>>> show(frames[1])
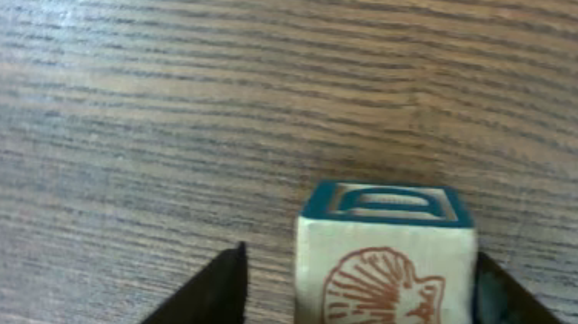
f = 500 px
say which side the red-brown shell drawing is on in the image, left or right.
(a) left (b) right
b
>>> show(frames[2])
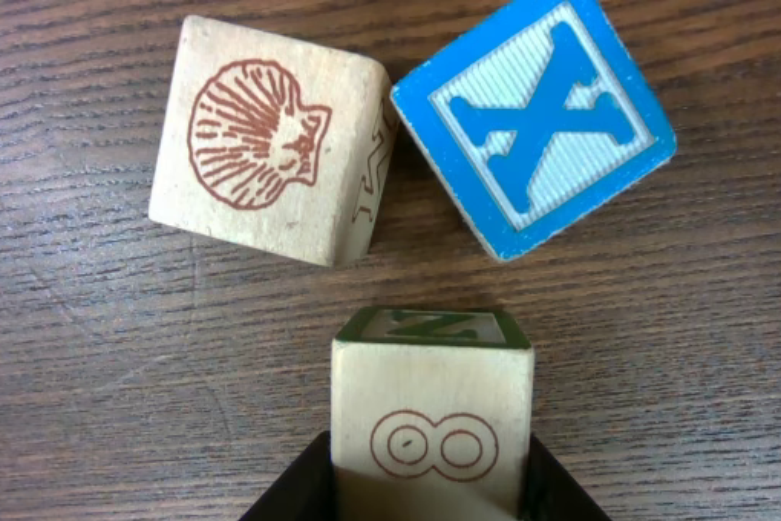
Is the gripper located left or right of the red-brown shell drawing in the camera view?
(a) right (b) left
a
